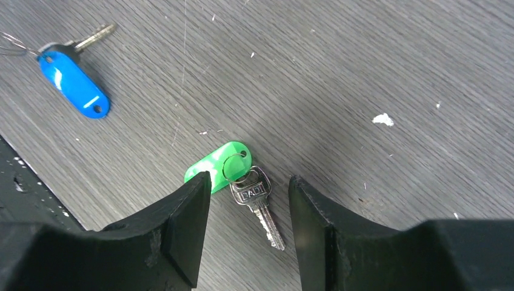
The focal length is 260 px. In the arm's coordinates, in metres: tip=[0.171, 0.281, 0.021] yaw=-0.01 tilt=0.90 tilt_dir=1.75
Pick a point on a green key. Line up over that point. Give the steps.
Green key: pixel (233, 156)
Spot straight below the gripper: (251, 178)
Offset right in the picture ≈ -0.010 m
Offset up in the picture ≈ 0.013 m
Picture right, in the arm's axes = (cos(yaw), sin(yaw)) = (cos(-0.01), sin(-0.01)) = (1.000, -0.010)
Picture up, in the arm's axes = (-sin(yaw), cos(yaw)) = (0.010, 1.000)
Move = offset right × picture right + offset up × picture up = -0.010 × (1.000, -0.010) + 0.013 × (0.010, 1.000) = (-0.010, 0.013) m
Goal = tip + move = (0.171, 0.281) + (-0.010, 0.013) = (0.161, 0.294) m
Length of the move = √((-0.010)² + 0.013²) = 0.016 m
Lined up already (within 0.02 m)? 0.016 < 0.02, so yes
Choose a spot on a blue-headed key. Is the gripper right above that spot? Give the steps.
Blue-headed key: pixel (57, 57)
Spot straight below the gripper: (251, 178)
Offset right in the picture ≈ -0.116 m
Offset up in the picture ≈ 0.074 m
Picture right, in the arm's axes = (cos(yaw), sin(yaw)) = (cos(-0.01), sin(-0.01)) = (1.000, -0.010)
Picture up, in the arm's axes = (-sin(yaw), cos(yaw)) = (0.010, 1.000)
Move = offset right × picture right + offset up × picture up = -0.116 × (1.000, -0.010) + 0.074 × (0.010, 1.000) = (-0.115, 0.075) m
Goal = tip + move = (0.171, 0.281) + (-0.115, 0.075) = (0.056, 0.356) m
Length of the move = √((-0.115)² + 0.075²) = 0.137 m
Lined up (within 0.02 m)? 0.137 ≥ 0.02, so no
